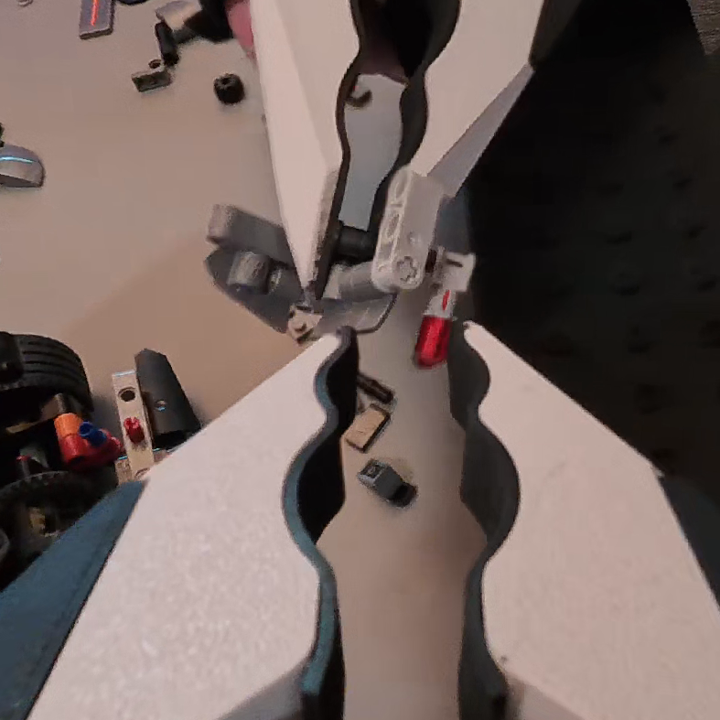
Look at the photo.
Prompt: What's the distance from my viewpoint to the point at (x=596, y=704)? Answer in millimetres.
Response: I'd say 63 millimetres.

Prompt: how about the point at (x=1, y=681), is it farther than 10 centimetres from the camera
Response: no

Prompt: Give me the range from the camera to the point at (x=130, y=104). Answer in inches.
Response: 14.2 inches or so.

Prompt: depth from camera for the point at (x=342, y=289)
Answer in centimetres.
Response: I'd say 16.2 centimetres.

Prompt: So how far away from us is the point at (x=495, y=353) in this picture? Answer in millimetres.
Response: It's 119 millimetres away.

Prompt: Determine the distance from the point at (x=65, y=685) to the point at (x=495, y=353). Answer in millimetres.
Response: It comes to 77 millimetres.

